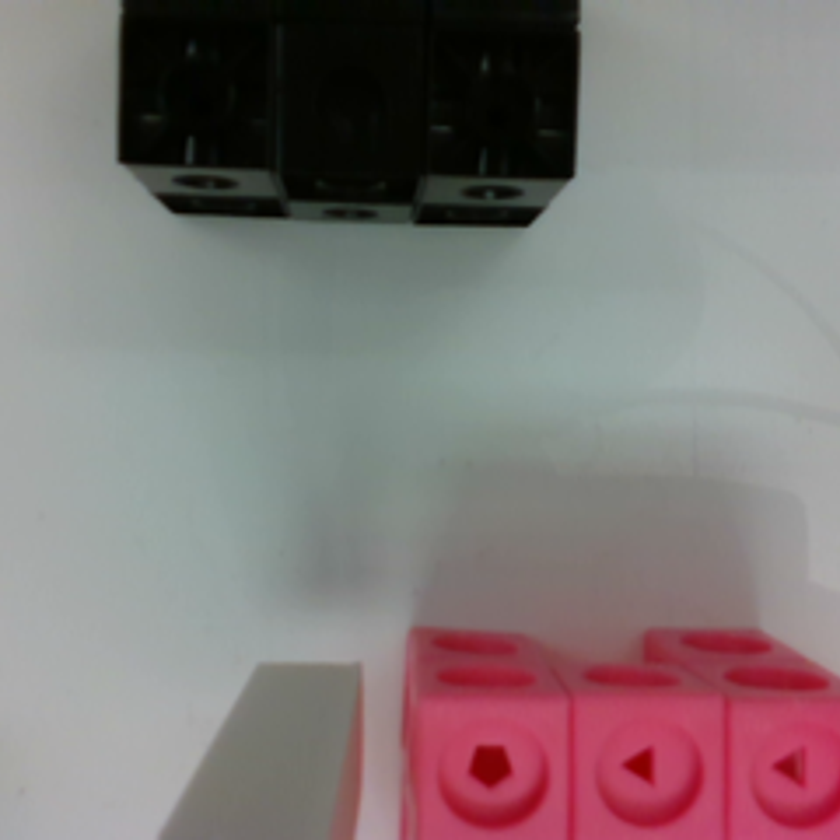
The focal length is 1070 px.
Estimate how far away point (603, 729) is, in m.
0.14
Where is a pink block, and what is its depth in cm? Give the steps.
Pixel: (649, 722)
Edge pixels: (575, 752), (722, 752)
Size in the image = 722 - 575 = 147 px
True size ~ 1.9 cm
Depth = focal length * true size / size in the image = 1070 * 1.9 / 147 = 13.8 cm
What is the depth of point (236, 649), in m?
0.17
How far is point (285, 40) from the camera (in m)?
0.14
